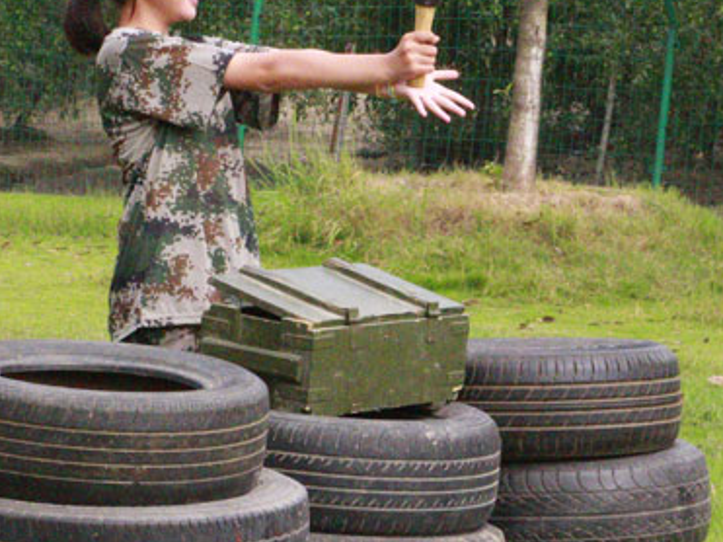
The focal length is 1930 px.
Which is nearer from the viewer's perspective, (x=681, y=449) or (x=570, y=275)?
(x=681, y=449)

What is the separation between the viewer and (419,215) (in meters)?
13.2

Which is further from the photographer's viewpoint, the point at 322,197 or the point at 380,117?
the point at 380,117

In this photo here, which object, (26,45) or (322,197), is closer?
(322,197)

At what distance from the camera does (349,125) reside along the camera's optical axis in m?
17.2

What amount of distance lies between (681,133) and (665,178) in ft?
1.26

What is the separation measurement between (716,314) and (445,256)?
2095mm

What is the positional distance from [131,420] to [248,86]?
91cm

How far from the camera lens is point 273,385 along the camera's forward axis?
13.7ft

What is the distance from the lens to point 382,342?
164 inches

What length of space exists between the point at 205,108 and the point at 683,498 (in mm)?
1489

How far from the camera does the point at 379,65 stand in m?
3.80

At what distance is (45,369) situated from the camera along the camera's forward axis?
391 centimetres

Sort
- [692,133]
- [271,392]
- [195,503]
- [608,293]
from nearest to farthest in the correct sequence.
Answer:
1. [195,503]
2. [271,392]
3. [608,293]
4. [692,133]

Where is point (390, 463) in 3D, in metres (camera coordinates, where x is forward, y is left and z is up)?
(4.01, -0.06, -0.40)

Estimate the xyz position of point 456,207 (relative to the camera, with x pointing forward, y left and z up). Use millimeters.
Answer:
(13231, -653, 433)

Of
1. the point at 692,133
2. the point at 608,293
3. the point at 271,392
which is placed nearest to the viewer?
the point at 271,392

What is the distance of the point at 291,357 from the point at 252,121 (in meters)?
0.53

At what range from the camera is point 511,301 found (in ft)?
38.9

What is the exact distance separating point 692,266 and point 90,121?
725cm

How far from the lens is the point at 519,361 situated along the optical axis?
4.52 meters

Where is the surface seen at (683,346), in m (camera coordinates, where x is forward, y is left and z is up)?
(10.09, -1.68, -0.39)

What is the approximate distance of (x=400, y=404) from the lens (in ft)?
13.9
